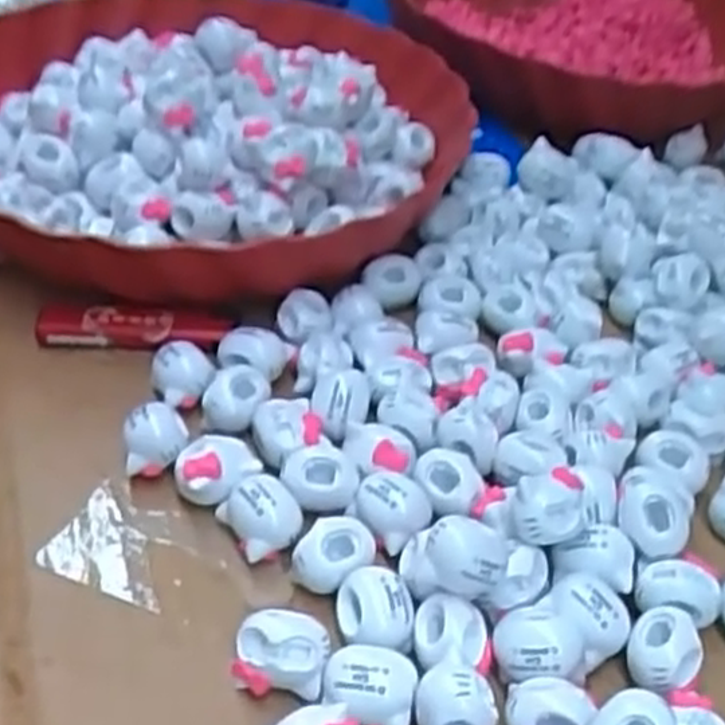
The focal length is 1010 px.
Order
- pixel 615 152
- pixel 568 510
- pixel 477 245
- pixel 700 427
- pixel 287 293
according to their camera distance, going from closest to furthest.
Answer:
pixel 568 510, pixel 700 427, pixel 287 293, pixel 477 245, pixel 615 152

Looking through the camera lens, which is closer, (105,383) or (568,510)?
(568,510)

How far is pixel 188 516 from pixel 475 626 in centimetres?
10.3

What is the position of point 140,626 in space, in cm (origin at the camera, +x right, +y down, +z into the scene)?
(-6.6, 7.8, 30.0)

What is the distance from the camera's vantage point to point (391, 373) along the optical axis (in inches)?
14.38

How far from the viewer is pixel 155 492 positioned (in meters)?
0.336

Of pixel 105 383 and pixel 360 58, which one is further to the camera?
pixel 360 58

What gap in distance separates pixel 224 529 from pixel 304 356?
0.077 meters

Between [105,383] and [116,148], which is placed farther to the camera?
[116,148]

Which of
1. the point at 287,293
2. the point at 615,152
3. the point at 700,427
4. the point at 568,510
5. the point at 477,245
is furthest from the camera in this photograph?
the point at 615,152

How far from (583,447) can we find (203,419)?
13.3 cm

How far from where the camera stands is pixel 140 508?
334 mm

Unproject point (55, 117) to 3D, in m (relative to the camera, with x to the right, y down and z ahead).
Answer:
(-0.133, -0.106, 0.445)

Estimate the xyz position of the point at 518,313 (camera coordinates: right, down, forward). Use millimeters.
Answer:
(62, -20, 399)

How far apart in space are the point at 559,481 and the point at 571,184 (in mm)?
201

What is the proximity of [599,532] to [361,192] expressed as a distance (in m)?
0.184

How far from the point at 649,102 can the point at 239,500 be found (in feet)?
1.031

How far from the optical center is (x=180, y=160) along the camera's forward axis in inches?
15.75

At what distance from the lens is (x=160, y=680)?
287mm

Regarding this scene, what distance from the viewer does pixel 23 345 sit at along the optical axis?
390 mm

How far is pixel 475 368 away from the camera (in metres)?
0.366

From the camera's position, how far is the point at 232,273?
37.1 centimetres

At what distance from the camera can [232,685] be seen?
0.934 ft
